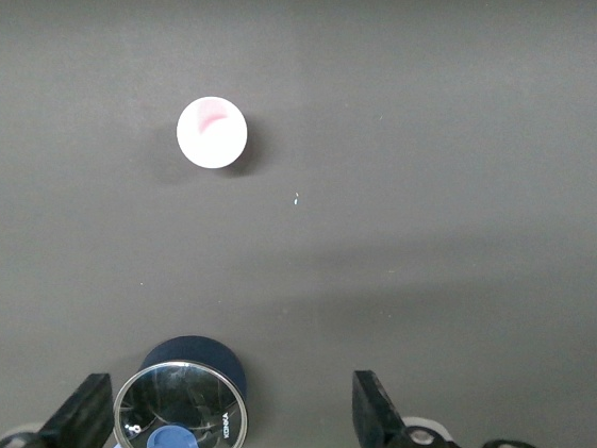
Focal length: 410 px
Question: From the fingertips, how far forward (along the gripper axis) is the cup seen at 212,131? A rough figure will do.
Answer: 0.36 meters

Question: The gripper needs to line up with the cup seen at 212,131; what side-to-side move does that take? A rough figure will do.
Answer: left by 0.05 meters

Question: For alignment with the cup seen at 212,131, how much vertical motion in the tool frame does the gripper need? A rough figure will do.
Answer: up by 0.17 meters

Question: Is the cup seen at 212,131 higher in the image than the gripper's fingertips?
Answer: yes

